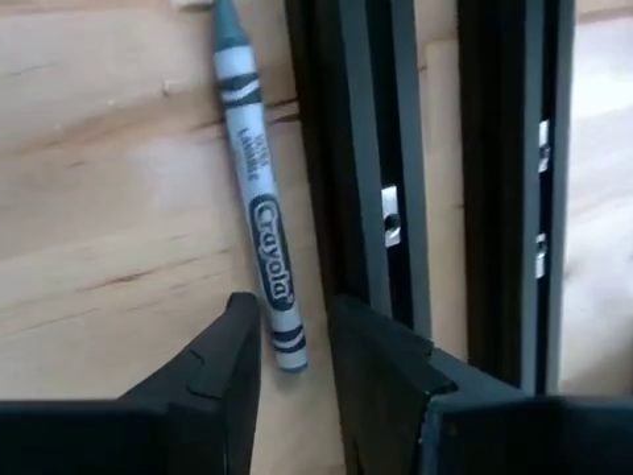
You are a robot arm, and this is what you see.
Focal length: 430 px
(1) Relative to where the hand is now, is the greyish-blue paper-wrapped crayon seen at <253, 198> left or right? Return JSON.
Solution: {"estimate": "left"}
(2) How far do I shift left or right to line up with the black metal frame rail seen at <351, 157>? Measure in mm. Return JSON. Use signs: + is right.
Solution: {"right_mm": 10}
